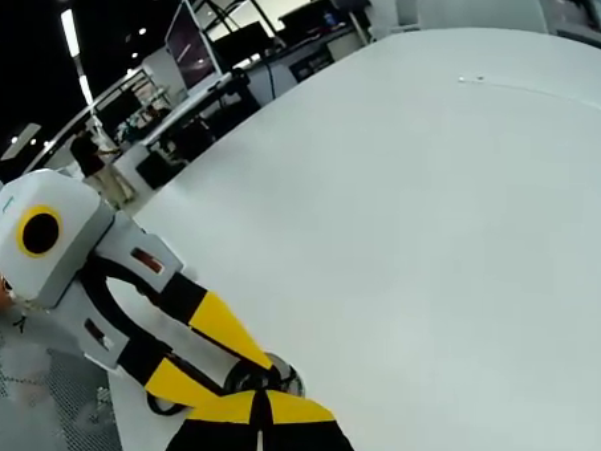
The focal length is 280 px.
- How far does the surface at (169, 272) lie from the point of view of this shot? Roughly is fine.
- 137 millimeters
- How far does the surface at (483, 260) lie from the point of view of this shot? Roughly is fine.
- 137 millimeters
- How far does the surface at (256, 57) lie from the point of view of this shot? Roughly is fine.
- 2378 millimeters
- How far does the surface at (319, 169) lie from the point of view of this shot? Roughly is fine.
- 290 millimeters
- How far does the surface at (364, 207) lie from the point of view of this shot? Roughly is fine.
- 215 millimeters
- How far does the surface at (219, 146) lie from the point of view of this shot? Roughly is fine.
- 553 millimeters
